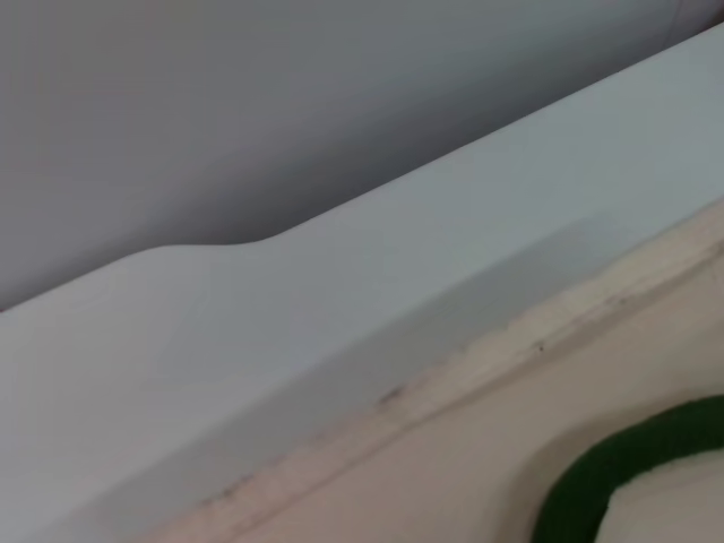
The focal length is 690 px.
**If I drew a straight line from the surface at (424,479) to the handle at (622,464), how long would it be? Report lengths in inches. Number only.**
2.2

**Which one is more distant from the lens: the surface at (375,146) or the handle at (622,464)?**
surface at (375,146)

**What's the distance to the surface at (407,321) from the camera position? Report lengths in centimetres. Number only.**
28.3

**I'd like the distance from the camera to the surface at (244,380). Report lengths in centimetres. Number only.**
26.9

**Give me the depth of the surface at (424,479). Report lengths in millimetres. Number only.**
192

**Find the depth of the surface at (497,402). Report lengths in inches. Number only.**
7.8

